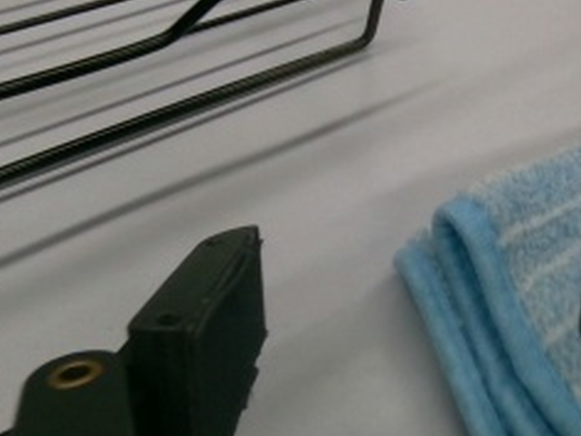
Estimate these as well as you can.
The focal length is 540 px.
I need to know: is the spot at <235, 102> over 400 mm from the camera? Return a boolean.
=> false
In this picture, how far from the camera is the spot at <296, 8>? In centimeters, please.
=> ~20.6 cm
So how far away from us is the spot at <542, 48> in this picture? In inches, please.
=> ~7.9 in
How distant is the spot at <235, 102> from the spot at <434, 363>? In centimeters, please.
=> ~10.6 cm
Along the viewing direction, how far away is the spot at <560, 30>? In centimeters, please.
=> ~20.5 cm
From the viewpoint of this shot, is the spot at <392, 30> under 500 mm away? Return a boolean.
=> true
